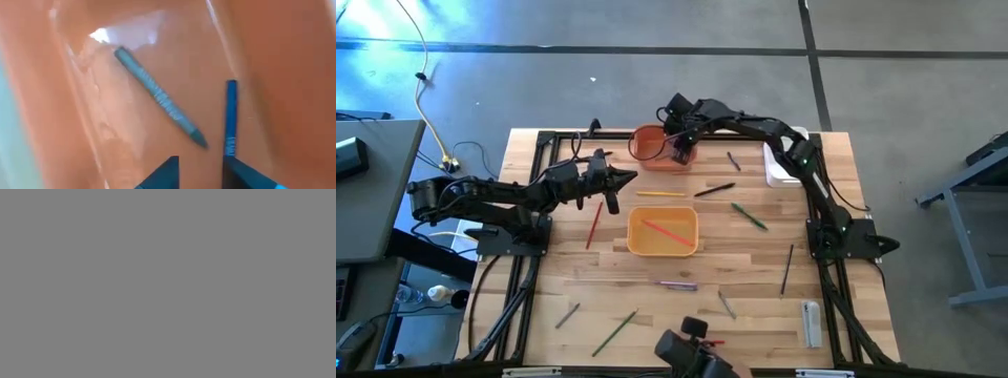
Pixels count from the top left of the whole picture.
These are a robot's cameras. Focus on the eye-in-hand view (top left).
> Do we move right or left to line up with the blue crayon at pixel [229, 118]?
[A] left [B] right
B
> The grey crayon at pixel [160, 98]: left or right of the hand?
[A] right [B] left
B
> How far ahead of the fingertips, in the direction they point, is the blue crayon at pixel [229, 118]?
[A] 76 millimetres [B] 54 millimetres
B
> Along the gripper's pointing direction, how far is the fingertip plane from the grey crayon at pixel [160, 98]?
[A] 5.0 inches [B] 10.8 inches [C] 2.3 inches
C
